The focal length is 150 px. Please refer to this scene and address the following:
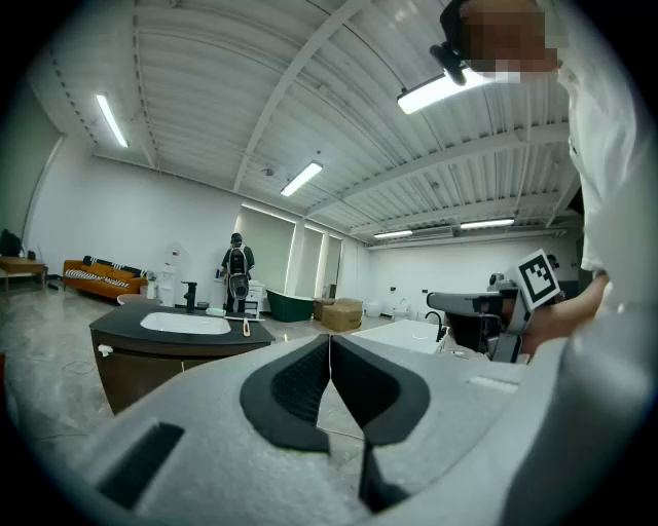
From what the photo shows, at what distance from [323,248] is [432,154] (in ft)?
12.754

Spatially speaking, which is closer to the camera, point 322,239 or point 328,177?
point 328,177

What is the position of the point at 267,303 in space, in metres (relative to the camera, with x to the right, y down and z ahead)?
(-1.535, 1.092, 3.575)

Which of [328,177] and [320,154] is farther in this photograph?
[328,177]

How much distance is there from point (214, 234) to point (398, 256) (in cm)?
572.1

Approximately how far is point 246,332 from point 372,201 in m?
3.476

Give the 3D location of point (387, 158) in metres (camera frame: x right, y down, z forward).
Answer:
(0.858, -1.527, 2.031)

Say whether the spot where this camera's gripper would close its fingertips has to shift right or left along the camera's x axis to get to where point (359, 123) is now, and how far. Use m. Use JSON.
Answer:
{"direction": "right", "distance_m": 0.343}

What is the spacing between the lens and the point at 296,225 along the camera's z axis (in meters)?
4.429

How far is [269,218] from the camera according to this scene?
3940mm

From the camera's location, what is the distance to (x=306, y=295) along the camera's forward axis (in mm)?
4608

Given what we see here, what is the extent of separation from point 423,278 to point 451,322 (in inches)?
211.00

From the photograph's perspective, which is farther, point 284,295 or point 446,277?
point 446,277

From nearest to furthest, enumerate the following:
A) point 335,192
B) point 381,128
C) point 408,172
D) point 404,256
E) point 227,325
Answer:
point 227,325 → point 381,128 → point 408,172 → point 335,192 → point 404,256

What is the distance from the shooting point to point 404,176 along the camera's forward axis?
6.910ft

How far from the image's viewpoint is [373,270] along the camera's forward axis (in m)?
6.125

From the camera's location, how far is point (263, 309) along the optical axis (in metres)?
3.513

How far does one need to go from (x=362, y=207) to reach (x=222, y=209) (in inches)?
132.13

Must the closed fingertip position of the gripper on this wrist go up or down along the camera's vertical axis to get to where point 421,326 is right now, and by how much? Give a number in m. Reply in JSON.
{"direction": "down", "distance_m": 0.916}

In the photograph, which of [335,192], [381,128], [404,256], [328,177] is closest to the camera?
[381,128]

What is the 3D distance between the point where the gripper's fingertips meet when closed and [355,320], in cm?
374.0

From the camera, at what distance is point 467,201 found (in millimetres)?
2558

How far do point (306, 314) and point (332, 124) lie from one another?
3767 millimetres

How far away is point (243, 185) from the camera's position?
3.116 meters

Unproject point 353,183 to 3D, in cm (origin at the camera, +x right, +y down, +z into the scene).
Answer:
(43.9, -146.9, 280.0)

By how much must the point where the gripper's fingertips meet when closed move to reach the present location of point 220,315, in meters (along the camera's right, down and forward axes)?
(-0.719, 0.315, 0.739)

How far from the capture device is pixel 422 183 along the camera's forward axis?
2.420m
